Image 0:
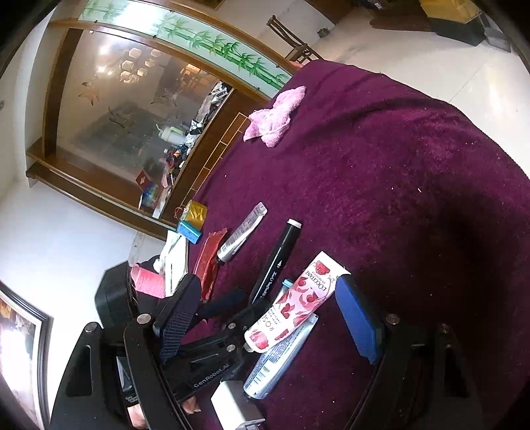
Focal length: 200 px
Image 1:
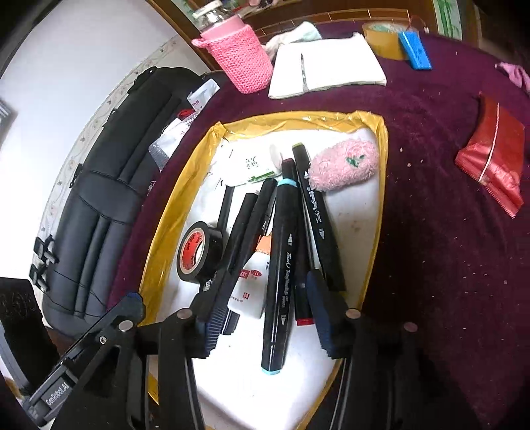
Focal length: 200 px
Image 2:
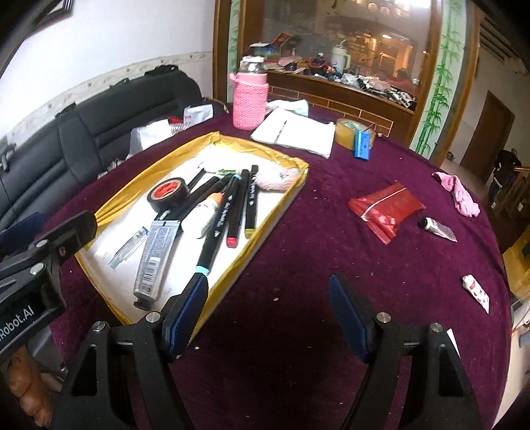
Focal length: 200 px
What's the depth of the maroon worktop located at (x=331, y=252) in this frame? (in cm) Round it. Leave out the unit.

24

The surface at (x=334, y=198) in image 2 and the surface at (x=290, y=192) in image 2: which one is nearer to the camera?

surface at (x=290, y=192) in image 2

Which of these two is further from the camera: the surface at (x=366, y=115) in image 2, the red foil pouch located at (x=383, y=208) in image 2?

surface at (x=366, y=115) in image 2

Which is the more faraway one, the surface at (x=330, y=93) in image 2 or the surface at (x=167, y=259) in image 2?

surface at (x=330, y=93) in image 2

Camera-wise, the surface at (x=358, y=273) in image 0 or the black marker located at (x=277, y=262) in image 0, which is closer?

surface at (x=358, y=273) in image 0

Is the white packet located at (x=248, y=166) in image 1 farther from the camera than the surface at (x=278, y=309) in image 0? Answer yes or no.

Yes.

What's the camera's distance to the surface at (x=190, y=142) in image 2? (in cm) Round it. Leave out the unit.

30

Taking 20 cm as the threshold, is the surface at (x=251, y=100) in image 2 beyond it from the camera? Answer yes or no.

Yes.

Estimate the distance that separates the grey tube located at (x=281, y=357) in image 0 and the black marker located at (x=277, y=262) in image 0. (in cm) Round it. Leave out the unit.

9

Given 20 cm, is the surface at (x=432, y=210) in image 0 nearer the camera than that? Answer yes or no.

Yes.

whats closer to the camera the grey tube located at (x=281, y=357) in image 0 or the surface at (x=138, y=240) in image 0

grey tube located at (x=281, y=357) in image 0

